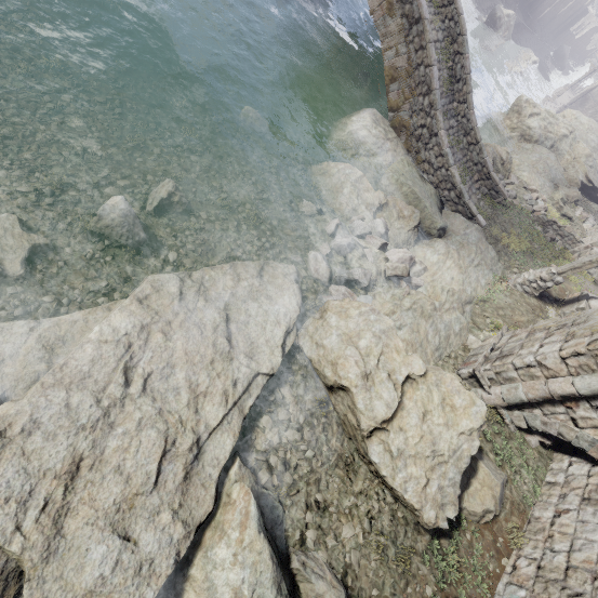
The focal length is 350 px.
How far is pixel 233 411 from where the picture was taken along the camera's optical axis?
6.18 m

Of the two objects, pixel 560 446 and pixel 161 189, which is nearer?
pixel 161 189

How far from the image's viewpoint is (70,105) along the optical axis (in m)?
8.18

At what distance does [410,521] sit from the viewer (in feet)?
22.3

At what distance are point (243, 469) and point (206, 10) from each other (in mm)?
15327

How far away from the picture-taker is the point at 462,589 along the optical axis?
6456 mm

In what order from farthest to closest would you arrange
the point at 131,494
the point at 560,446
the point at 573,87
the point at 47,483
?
the point at 573,87 → the point at 560,446 → the point at 131,494 → the point at 47,483

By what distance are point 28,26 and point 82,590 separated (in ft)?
39.6

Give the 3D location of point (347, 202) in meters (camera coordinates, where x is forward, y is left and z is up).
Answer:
(11.22, -1.57, 3.16)

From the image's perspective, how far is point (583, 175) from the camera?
24.2 metres

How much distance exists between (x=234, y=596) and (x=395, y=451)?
3126mm

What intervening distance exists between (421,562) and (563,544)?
278 centimetres

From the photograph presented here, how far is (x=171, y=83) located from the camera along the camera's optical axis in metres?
10.3

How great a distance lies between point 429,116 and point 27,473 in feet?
49.2

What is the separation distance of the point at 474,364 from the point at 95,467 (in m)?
8.67

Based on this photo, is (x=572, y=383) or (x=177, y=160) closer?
(x=572, y=383)

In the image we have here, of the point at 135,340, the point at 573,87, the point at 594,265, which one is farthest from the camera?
the point at 573,87

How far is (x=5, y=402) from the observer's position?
4591 millimetres

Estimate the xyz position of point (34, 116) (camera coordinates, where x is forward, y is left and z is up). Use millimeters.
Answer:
(7621, 6050, 4176)

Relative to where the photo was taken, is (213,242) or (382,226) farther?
(382,226)

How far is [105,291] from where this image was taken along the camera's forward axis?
6625mm

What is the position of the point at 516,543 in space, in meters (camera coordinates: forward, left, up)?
(7.21, -4.35, -4.89)

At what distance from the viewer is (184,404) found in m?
5.71
